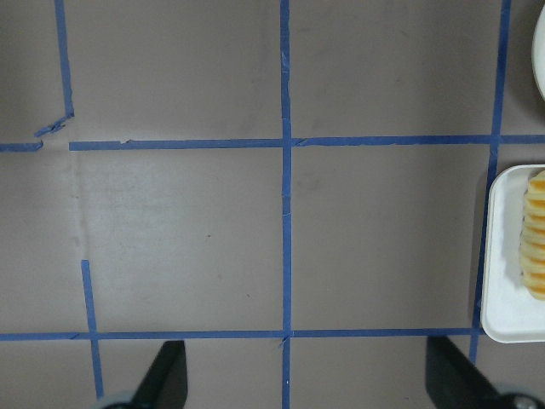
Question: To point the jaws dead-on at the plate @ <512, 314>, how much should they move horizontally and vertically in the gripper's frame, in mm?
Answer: It's 286 millimetres right and 112 millimetres down.

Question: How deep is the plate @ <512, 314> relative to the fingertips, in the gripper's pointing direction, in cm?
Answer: 32.4 centimetres or so.

